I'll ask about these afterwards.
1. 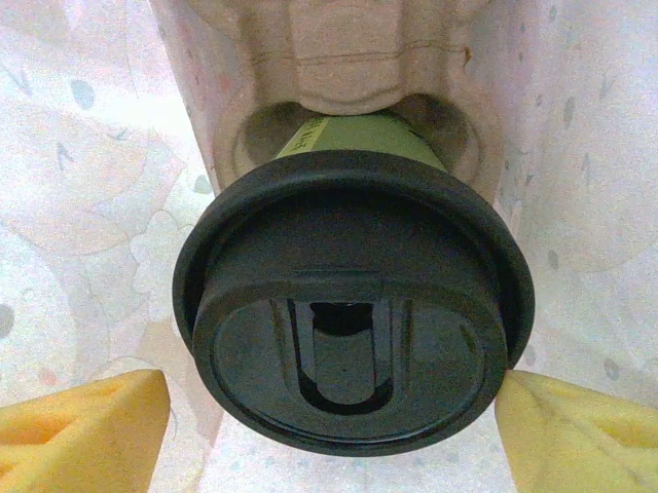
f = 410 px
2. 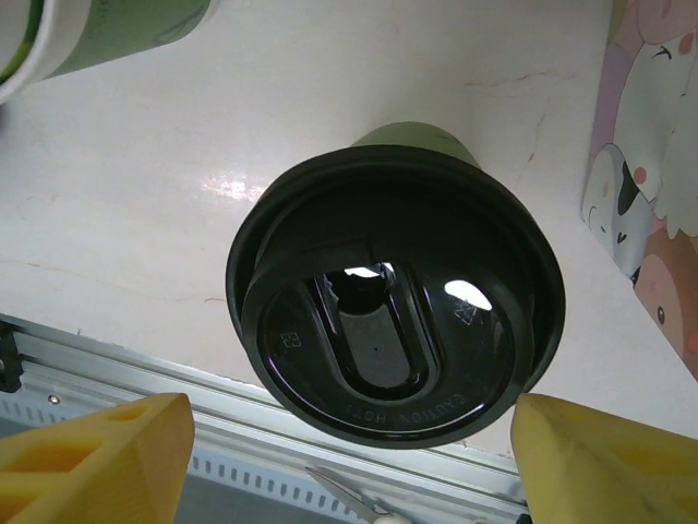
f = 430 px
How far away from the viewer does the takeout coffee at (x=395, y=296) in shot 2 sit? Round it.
9 cm
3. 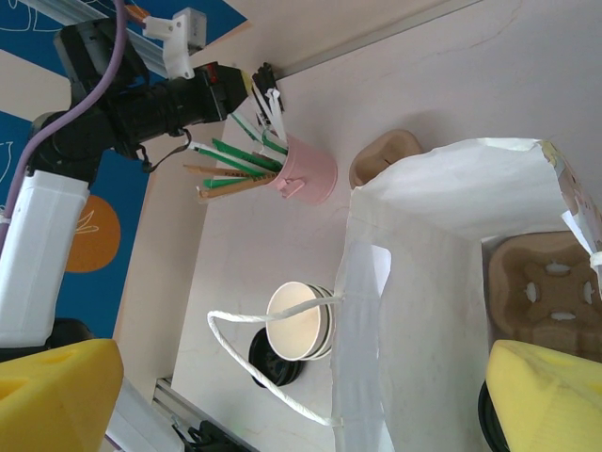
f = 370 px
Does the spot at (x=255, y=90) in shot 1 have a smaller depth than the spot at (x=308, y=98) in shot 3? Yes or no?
yes
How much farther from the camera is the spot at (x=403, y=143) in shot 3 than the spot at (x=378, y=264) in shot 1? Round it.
41 cm
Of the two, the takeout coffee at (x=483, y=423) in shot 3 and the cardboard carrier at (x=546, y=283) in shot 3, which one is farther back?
the cardboard carrier
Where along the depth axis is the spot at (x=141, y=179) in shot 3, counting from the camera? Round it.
83 cm
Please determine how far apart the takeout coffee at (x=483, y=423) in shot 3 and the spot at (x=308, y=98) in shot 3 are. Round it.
60 cm
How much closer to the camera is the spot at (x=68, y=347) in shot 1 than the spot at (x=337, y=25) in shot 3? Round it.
56 cm
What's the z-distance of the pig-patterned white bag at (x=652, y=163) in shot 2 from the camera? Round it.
13 cm
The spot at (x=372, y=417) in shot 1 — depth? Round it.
10 cm
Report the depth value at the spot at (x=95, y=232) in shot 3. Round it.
76 cm
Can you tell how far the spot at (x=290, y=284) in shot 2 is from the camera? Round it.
10 cm
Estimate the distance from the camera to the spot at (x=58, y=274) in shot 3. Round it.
38 cm
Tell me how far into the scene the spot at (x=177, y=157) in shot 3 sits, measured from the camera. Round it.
89 cm
